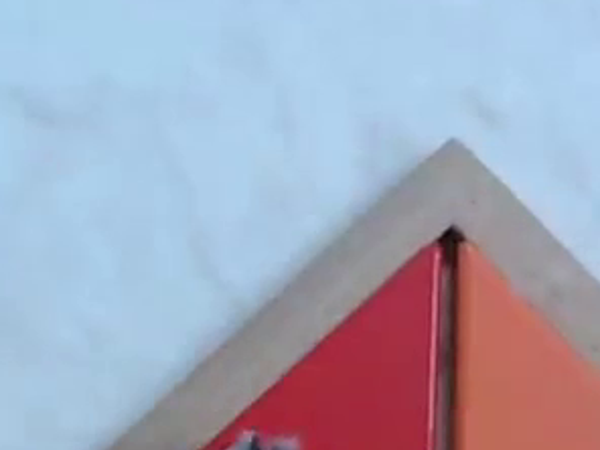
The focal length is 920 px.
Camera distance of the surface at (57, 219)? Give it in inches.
5.4 inches.
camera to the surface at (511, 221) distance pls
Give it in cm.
13.0 centimeters.
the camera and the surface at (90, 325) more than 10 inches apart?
No.
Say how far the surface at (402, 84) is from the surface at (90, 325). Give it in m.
0.058 meters.
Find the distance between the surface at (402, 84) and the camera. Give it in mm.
137 millimeters.
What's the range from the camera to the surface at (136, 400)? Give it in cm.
13.3 centimeters.
